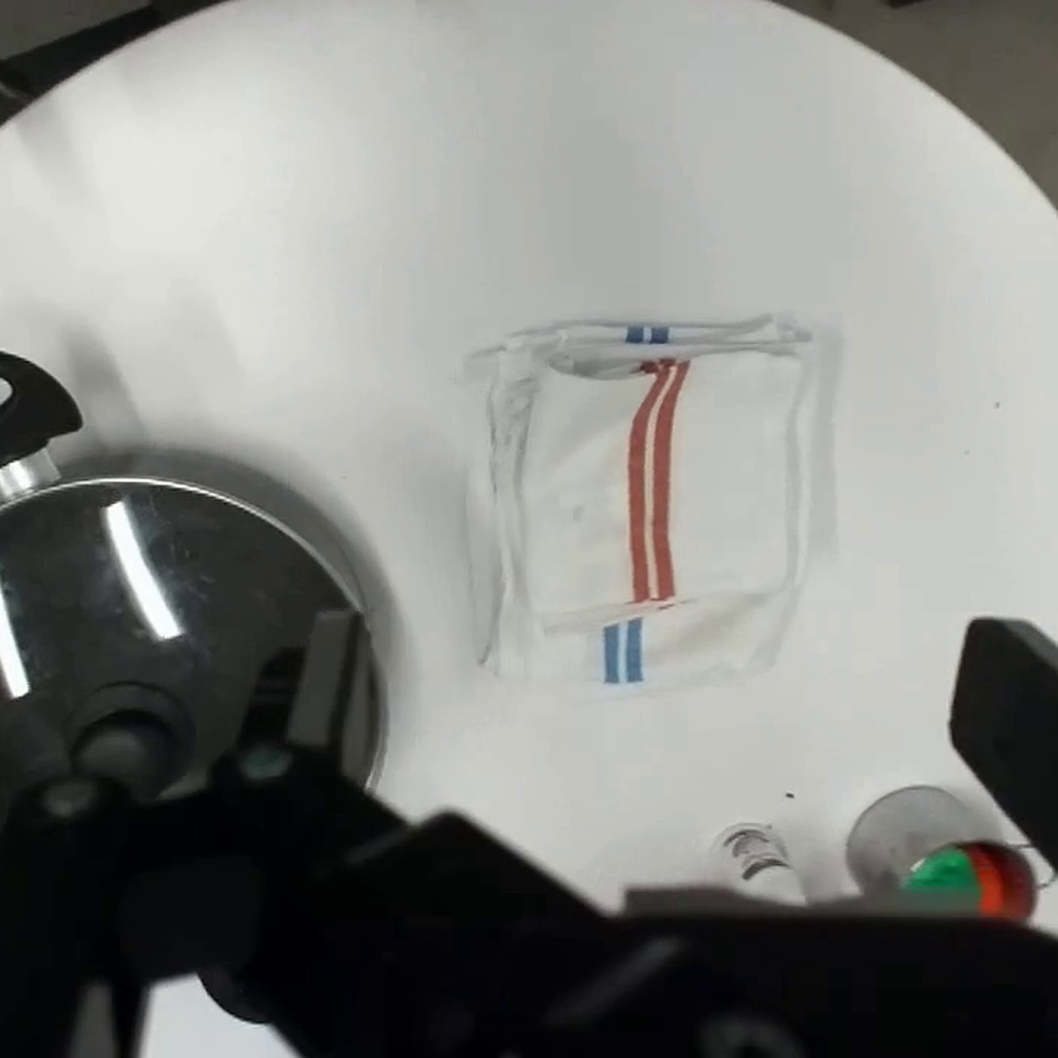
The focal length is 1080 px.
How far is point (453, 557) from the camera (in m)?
0.64
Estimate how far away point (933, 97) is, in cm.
58.4
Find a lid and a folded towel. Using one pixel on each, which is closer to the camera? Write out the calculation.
Lid: at (71, 632), depth: about 52.3 cm
Folded towel: at (717, 484), depth: about 59.5 cm
Comparison: 52.3 < 59.5
Closer to the camera: lid
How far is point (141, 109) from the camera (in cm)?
55.1
